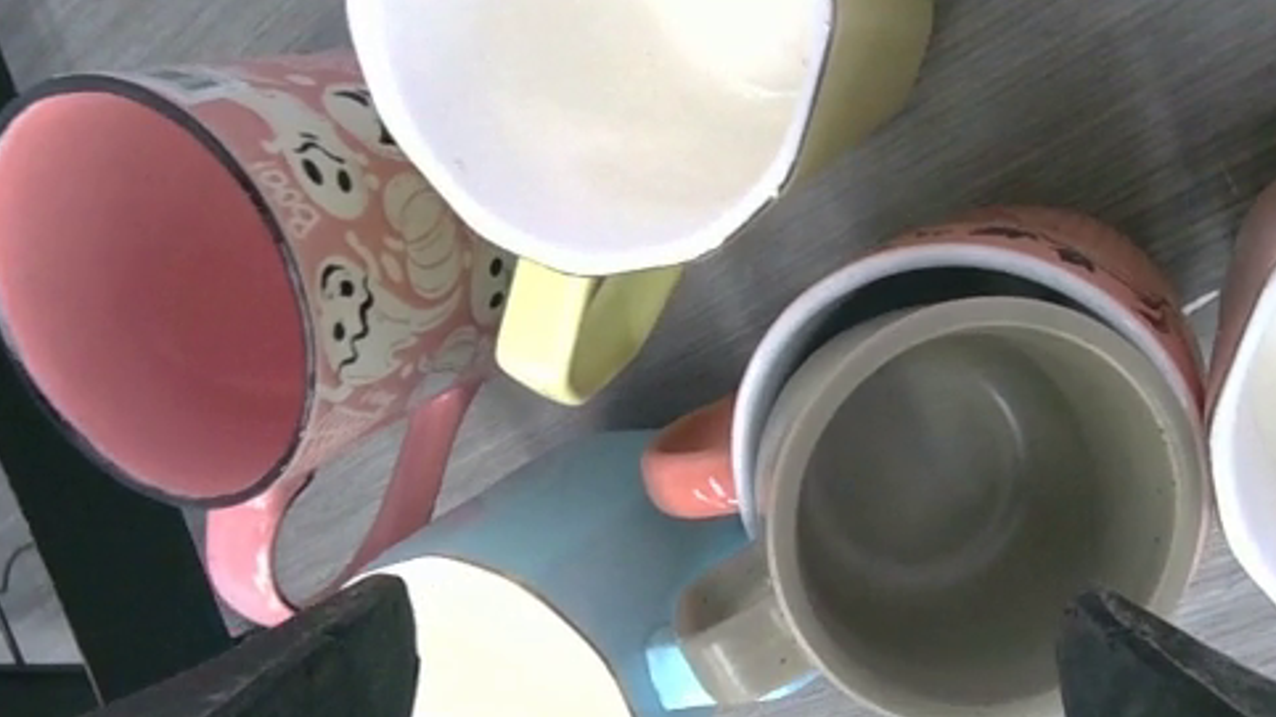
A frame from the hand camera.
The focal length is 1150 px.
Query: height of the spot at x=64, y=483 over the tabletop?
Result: 2.3 in
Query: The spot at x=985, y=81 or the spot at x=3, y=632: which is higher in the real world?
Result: the spot at x=3, y=632
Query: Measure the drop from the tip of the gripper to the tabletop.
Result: 6.2 in
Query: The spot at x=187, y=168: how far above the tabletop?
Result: 3.8 in
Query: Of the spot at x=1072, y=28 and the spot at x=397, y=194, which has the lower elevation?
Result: the spot at x=1072, y=28
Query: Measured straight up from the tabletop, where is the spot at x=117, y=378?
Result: 4.2 in
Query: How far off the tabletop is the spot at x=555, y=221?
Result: 4.3 in
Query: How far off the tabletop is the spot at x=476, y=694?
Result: 4.2 in
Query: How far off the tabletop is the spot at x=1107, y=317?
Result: 4.1 in
